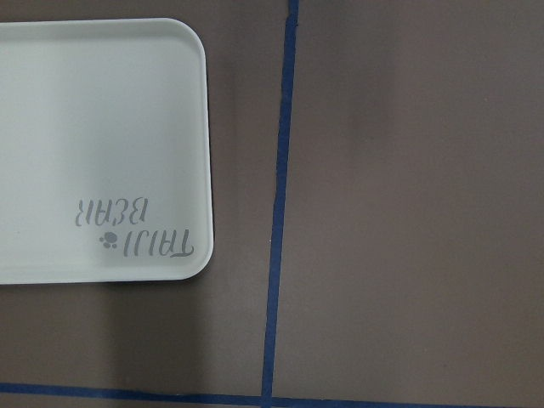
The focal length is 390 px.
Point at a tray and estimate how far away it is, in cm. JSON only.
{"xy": [106, 186], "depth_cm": 35.3}
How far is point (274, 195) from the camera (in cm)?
35.8
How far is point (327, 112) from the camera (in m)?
0.351
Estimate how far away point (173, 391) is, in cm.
37.8
